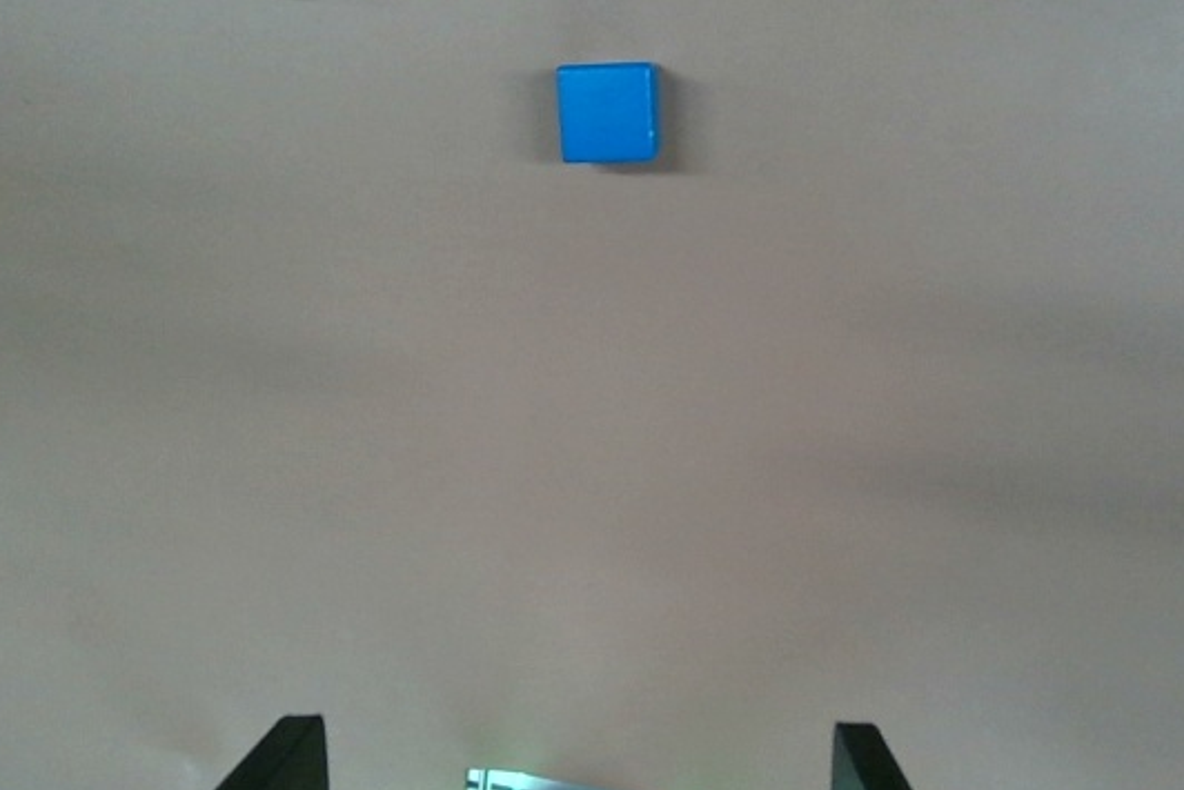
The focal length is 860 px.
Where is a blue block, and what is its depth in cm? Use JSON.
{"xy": [608, 116], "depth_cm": 45.2}
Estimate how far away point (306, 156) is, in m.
0.524
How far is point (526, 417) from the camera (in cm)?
57.8
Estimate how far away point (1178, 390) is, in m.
0.530
